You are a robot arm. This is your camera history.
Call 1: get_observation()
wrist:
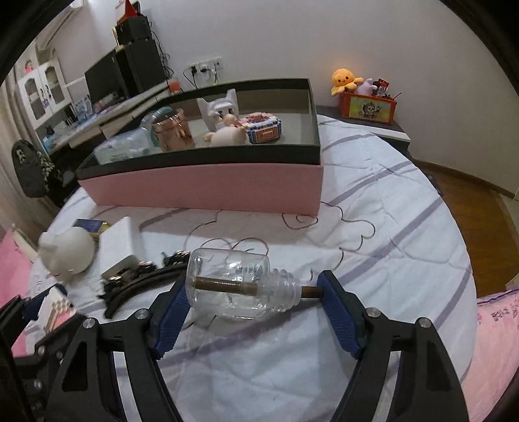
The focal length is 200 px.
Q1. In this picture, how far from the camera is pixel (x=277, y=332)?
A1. The camera is 9.6 centimeters from pixel (x=277, y=332).

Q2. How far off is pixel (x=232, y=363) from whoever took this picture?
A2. I'd say 8.7 centimeters.

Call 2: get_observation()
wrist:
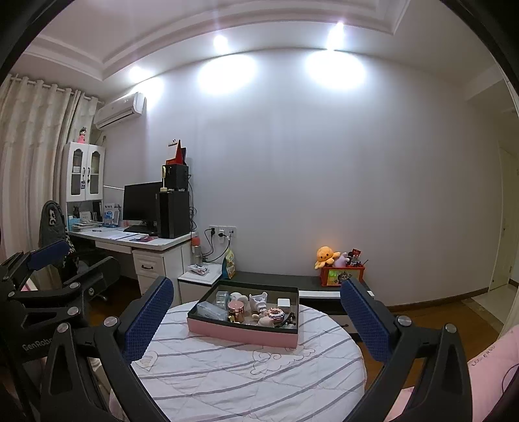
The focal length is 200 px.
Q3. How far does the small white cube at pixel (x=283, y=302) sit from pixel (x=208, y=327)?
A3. approx 24.3 centimeters

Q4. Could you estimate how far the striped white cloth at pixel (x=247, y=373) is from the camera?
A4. Roughly 31.4 centimeters.

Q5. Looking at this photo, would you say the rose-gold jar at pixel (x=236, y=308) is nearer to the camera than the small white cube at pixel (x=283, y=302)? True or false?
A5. true

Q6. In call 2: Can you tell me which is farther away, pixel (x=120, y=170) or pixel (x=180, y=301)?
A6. I think pixel (x=120, y=170).

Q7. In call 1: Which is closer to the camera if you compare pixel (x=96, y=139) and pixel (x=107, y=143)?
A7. The closer one is pixel (x=107, y=143).

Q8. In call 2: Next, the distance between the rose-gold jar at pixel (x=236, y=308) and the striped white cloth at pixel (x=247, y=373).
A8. That's roughly 19.4 centimeters.

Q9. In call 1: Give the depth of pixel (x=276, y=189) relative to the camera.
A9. 13.2 centimeters from the camera.

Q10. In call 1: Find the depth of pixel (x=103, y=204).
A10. I'd say 19.8 centimeters.

